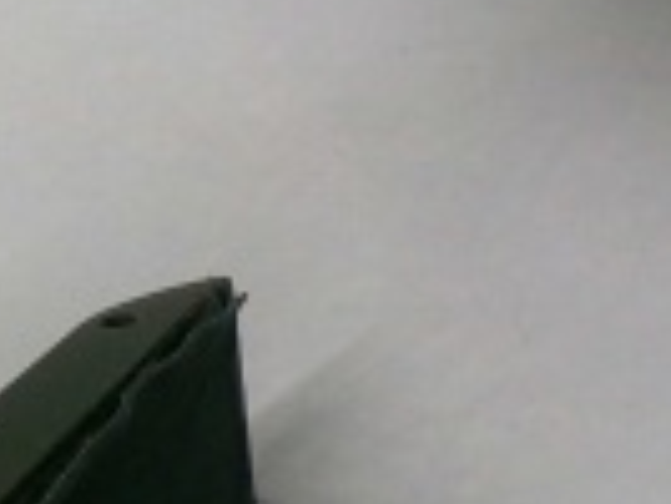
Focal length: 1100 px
Between the spot at (628, 456) and the spot at (27, 249), the lens is nearest to the spot at (628, 456).
In this image, the depth of the spot at (623, 138) is roughly 12 centimeters.
In camera coordinates, the spot at (244, 22) has a depth of 14 centimeters.
